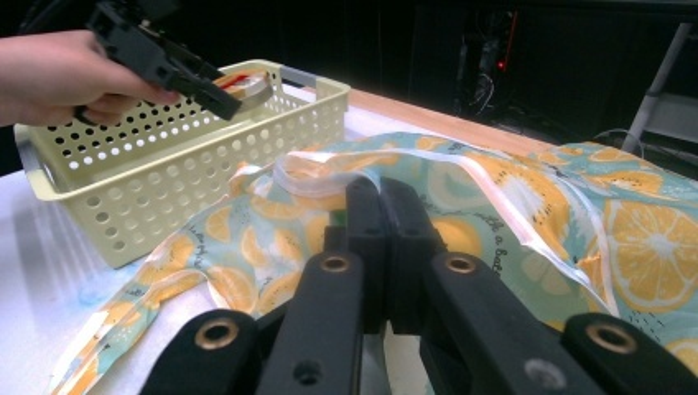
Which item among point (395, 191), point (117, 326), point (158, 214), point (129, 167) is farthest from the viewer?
point (129, 167)

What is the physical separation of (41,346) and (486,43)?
1976 millimetres

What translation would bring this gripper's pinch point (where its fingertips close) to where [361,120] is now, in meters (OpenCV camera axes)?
(0.012, -0.124, 0.420)

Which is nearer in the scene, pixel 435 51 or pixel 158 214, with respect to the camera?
pixel 158 214

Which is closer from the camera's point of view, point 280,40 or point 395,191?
point 395,191

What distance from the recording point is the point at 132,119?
0.440 meters

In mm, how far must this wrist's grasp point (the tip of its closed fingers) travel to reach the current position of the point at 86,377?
230

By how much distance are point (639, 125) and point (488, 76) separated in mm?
705

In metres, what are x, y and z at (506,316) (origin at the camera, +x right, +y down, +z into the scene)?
(0.026, 0.019, 0.058)

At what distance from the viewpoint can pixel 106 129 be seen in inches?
16.60

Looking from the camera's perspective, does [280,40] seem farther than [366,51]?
No

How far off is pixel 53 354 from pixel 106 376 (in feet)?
0.160

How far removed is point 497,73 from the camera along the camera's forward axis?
183.6 centimetres

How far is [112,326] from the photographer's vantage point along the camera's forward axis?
0.822 feet

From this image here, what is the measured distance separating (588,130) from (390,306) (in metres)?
1.812

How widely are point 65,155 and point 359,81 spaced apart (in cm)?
130.5

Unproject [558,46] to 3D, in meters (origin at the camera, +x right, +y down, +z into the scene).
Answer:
(0.938, -0.673, 1.571)

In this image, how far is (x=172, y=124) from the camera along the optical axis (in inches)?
18.34

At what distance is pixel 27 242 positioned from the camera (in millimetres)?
336

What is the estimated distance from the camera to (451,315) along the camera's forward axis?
0.205 feet

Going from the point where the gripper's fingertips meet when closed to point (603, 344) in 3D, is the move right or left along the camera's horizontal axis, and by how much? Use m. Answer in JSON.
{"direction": "right", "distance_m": 0.030}

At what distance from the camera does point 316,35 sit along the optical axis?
138.5 cm

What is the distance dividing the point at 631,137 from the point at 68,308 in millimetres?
1701

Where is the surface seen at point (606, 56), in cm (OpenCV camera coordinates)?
(101.7, -55.7, 138.9)

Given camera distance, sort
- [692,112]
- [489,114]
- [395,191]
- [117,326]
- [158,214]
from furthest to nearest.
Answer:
[489,114] → [692,112] → [158,214] → [117,326] → [395,191]

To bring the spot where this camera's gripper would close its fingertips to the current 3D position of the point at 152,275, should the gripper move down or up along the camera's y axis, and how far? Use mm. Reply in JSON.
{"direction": "down", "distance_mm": 51}

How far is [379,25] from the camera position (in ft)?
4.558
